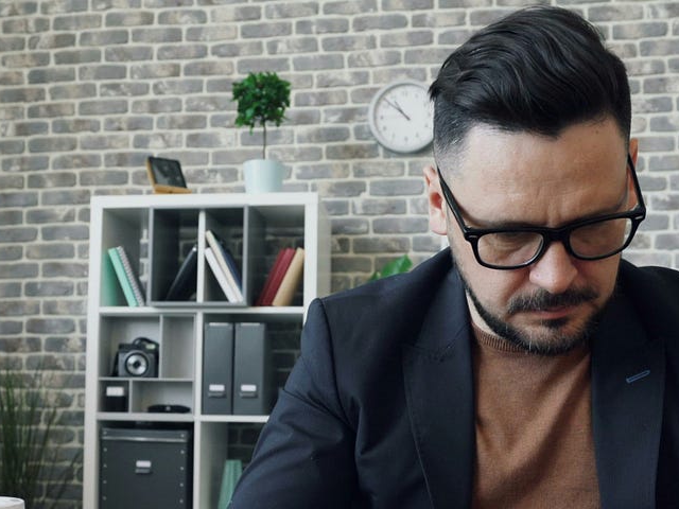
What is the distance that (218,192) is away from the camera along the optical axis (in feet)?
15.3

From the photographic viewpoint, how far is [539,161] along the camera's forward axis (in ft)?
3.96

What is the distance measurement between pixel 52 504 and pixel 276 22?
84.6 inches

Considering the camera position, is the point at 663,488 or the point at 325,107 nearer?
the point at 663,488

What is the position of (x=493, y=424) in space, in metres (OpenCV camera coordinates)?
(0.19, 0.21, 1.42)

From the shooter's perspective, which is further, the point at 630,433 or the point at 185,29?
the point at 185,29

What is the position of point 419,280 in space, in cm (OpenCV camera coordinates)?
(10, 3, 149)

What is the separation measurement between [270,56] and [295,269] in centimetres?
100

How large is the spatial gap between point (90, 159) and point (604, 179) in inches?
149

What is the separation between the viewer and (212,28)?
475cm

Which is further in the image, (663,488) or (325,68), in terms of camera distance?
(325,68)

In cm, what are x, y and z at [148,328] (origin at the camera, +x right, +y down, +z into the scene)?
(-75, 29, 451)

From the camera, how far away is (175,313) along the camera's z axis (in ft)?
14.0

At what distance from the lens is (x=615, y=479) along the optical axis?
51.4 inches

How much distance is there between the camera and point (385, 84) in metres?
4.61

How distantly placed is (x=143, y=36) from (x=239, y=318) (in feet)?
4.22

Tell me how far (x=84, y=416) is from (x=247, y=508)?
11.2 feet

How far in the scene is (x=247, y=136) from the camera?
4.67 m

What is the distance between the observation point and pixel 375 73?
462 centimetres

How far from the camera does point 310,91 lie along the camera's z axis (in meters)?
4.65

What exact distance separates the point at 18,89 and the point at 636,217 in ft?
13.3
